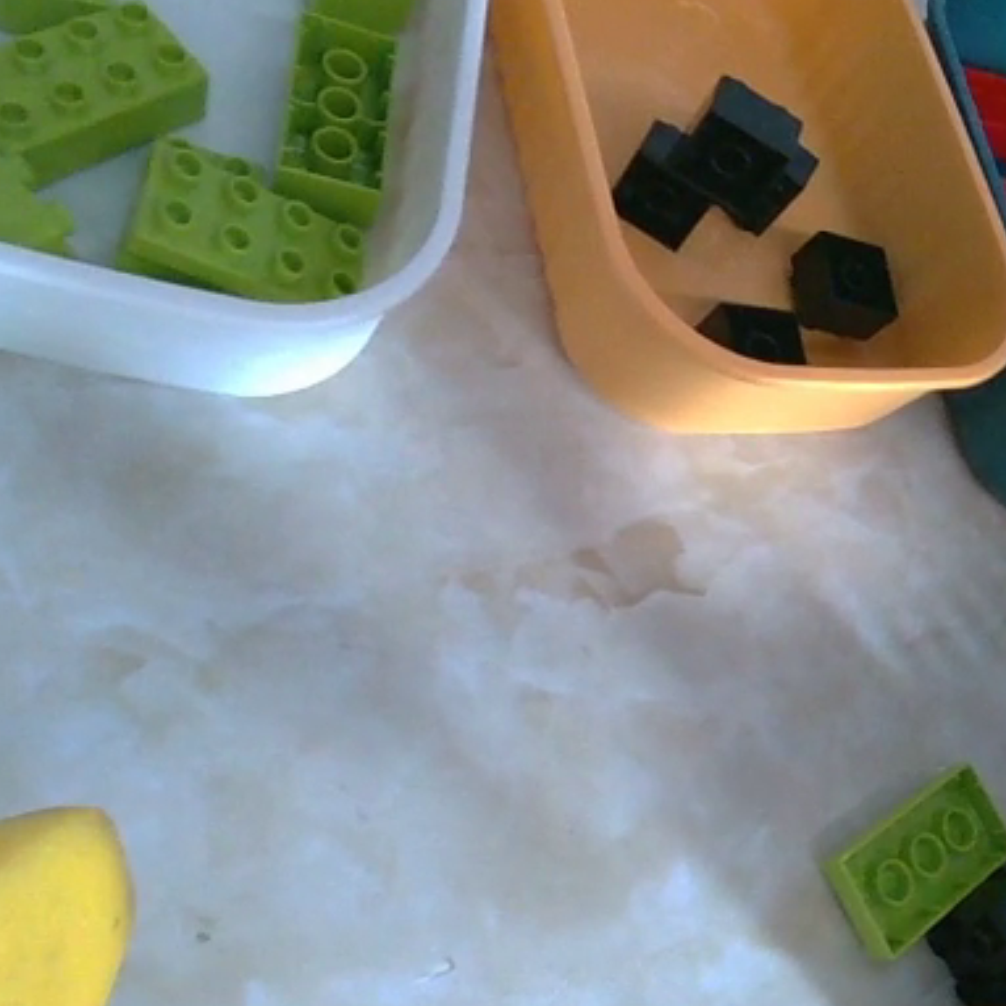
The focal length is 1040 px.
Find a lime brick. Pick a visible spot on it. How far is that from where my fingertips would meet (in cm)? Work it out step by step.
Where the fingertips would meet: pixel (642, 869), depth ~ 9.4 cm
Lime brick: pixel (82, 90), depth ~ 27.8 cm
Ahead = object depth - fingertip depth = 27.8 - 9.4 = 18.4 cm
Right of the fingertips ~ -15.1 cm
Down from the fingertips ~ -14.3 cm
Distance = sqrt(ahead**2 + right**2 + down**2) = sqrt(18.4**2 + (-15.1)**2 + (-14.3)**2) = 27.8 cm
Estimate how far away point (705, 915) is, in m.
0.29
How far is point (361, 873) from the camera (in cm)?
25.6
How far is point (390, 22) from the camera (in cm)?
34.7
